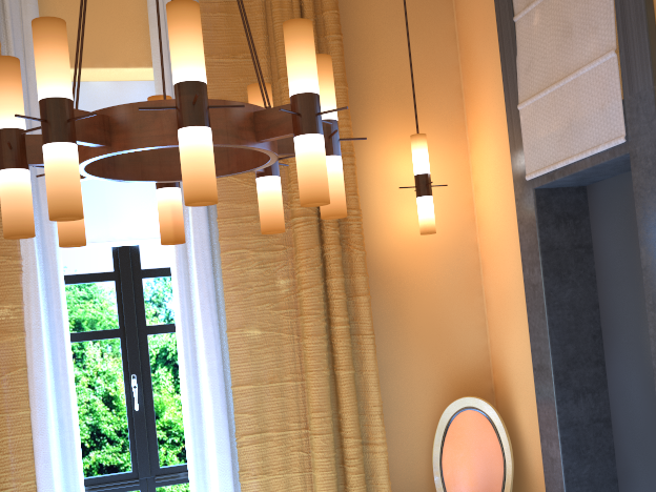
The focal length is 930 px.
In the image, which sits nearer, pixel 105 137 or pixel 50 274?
pixel 105 137

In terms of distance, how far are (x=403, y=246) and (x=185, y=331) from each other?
1.27 metres

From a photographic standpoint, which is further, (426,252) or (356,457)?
(426,252)

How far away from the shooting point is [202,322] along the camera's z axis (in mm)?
4659

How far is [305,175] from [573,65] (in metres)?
1.81

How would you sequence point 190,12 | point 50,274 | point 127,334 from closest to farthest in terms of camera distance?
point 190,12 < point 50,274 < point 127,334

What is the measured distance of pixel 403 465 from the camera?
4.98 metres

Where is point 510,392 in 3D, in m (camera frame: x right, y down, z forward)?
(0.98, 0.79, 4.94)

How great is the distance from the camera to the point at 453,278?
5165mm

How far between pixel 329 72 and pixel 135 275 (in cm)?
230

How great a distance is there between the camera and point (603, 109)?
3755mm

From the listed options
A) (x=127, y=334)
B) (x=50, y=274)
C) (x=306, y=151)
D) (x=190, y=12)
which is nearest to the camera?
(x=190, y=12)

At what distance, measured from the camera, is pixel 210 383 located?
4.63 m

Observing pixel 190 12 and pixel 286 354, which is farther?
pixel 286 354

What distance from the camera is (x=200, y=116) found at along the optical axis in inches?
97.5

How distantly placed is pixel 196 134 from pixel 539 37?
92.3 inches

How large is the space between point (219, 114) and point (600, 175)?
212 centimetres

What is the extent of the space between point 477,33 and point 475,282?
1361 mm

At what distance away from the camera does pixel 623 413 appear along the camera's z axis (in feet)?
14.1

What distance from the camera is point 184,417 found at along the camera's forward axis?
185 inches

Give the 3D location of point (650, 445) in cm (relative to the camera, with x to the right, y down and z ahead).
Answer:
(146, 90, 410)

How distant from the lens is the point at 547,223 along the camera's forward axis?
14.6 feet

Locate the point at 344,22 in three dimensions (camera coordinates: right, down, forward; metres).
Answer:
(0.09, -1.22, 5.17)
